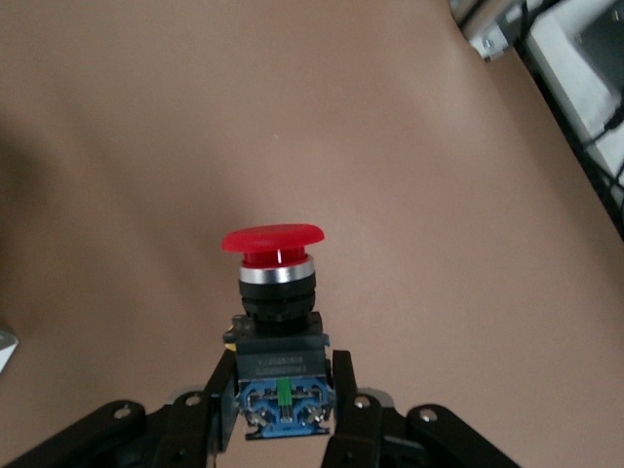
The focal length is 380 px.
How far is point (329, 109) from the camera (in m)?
0.394
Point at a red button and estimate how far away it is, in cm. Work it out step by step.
Pixel: (274, 246)
Edge pixels: (225, 250), (317, 242)
Span in pixels = √((317 - 225)² + (250 - 242)²) = 92 px
True span ≈ 3.5 cm
Distance from the camera = focal length × true span / span in pixels = 380 × 3.5 / 92 = 14.5 cm
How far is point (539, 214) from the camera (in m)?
0.408
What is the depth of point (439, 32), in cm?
39.9
